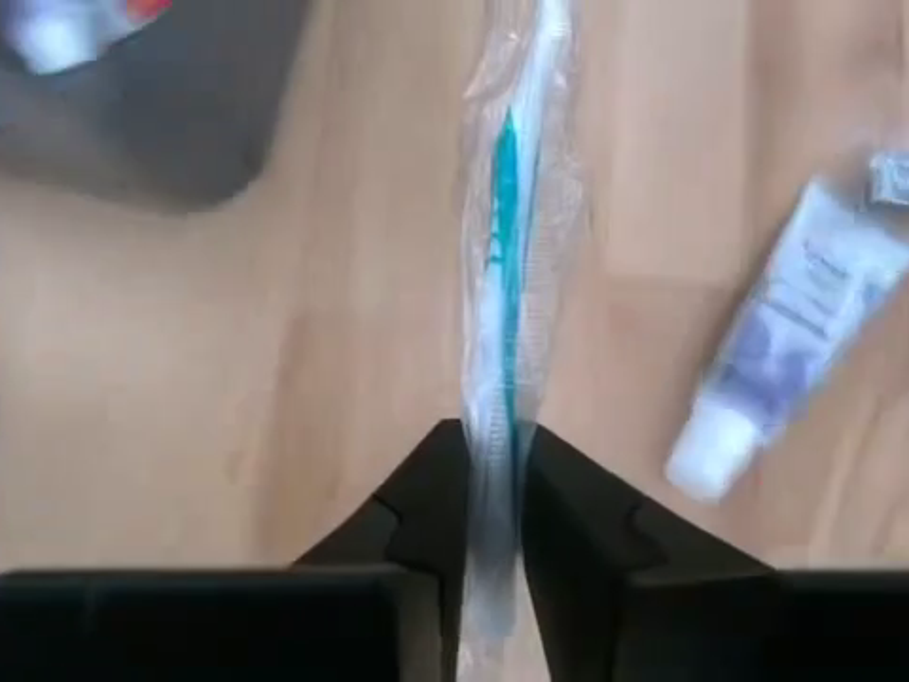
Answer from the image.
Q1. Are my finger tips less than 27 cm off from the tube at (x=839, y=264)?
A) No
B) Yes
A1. B

